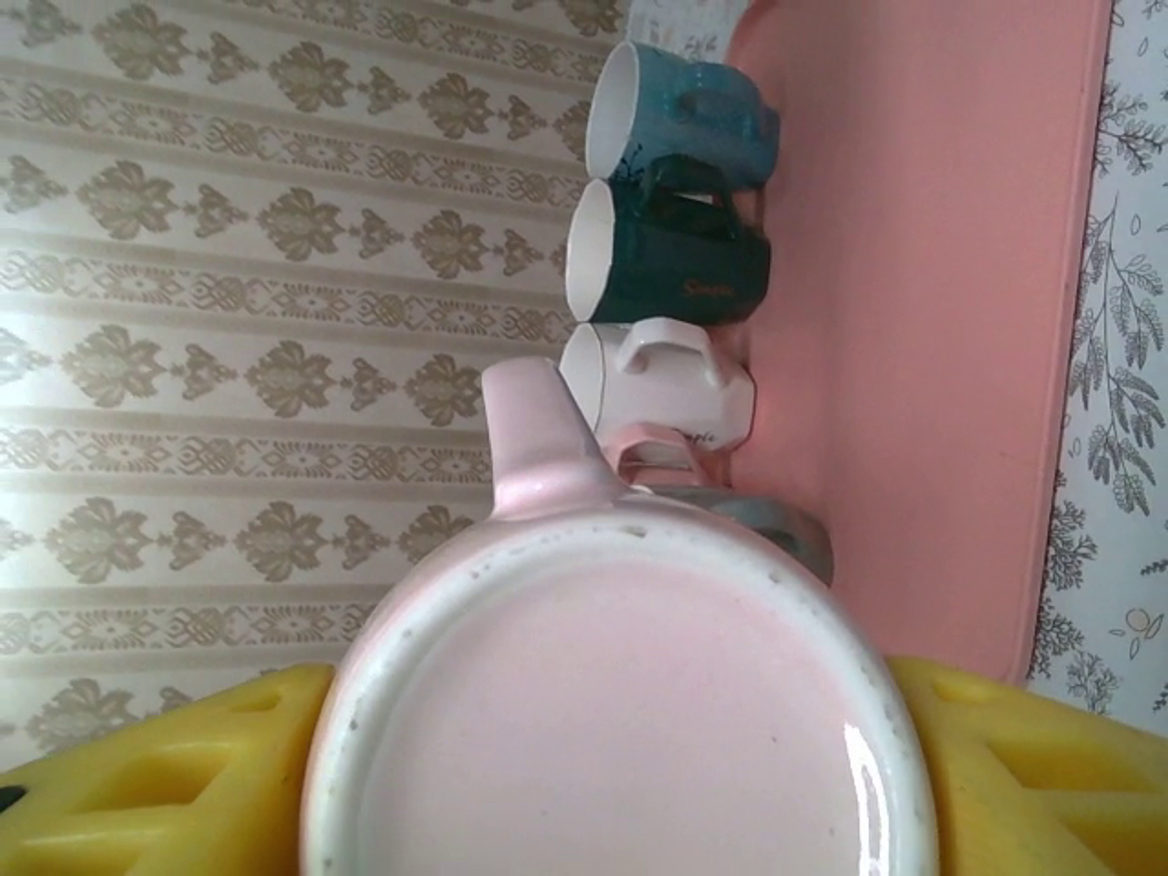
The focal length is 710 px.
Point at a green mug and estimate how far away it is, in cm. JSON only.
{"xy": [659, 245], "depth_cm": 39.8}
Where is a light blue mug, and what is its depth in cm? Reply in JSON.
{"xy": [663, 104], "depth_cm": 39.2}
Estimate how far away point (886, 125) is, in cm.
35.1
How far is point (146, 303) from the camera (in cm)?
59.1
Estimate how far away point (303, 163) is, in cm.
64.3
